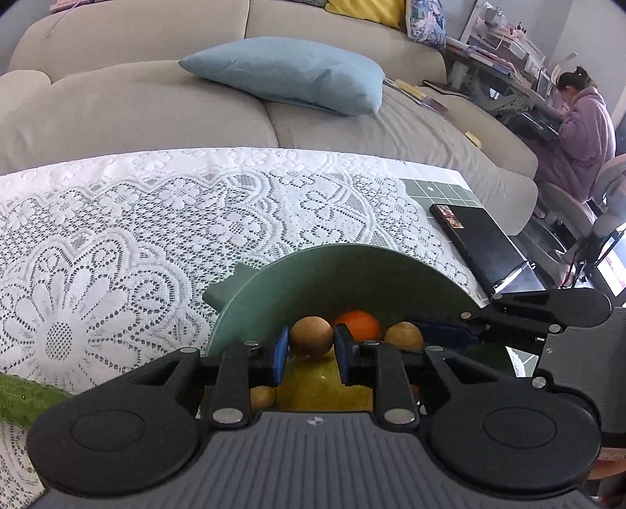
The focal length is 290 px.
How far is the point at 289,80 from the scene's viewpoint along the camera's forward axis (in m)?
0.51

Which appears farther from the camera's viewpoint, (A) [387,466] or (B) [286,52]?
(B) [286,52]

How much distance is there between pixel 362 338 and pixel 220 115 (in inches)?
18.56

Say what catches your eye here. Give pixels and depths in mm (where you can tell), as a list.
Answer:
- small brown fruit (310, 337): 145 mm
- lace tablecloth (137, 219)

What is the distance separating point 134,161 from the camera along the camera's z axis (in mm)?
327

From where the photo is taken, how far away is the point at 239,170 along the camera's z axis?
362 mm

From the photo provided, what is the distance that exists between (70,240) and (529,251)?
162.2cm

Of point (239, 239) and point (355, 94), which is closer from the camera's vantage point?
point (239, 239)

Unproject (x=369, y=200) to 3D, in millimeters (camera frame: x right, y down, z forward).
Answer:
(76, -83, 391)

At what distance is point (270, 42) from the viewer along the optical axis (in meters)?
0.54

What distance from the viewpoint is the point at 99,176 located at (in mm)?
291

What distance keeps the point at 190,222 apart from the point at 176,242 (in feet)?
0.10

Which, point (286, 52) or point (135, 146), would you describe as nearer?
point (135, 146)

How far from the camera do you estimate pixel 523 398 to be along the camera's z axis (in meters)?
0.06

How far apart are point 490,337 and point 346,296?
4.15 inches

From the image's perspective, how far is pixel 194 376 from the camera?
0.268ft

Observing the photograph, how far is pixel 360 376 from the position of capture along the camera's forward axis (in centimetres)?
9.9

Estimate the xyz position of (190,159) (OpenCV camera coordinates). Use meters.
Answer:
(-0.169, -0.140, 0.357)
